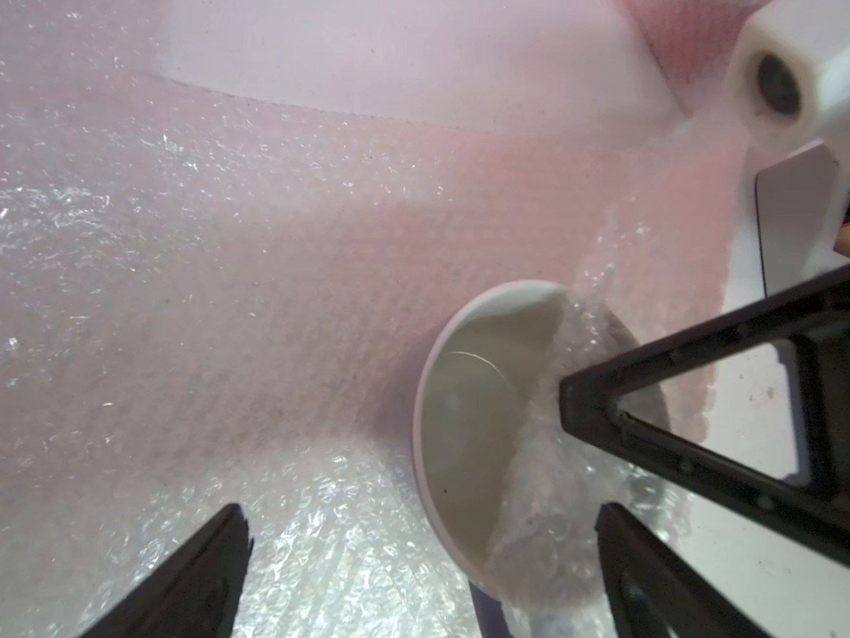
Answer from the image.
- Is the bubble wrap located at (171, 273) on the gripper's right or left side?
A) left B) right
- A) left
- What is the remaining forward travel for the fingers to reach the bubble wrap located at (171, 273)?
A) 0.10 m B) 0.05 m C) 0.03 m
- A) 0.10 m
